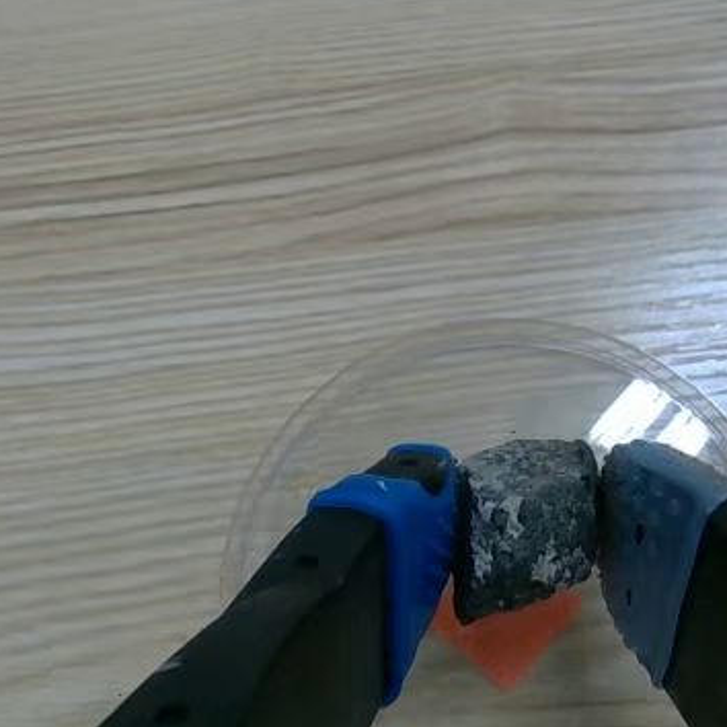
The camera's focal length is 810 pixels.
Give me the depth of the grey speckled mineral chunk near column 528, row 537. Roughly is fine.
0.14 m
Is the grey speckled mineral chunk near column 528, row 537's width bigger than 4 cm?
No
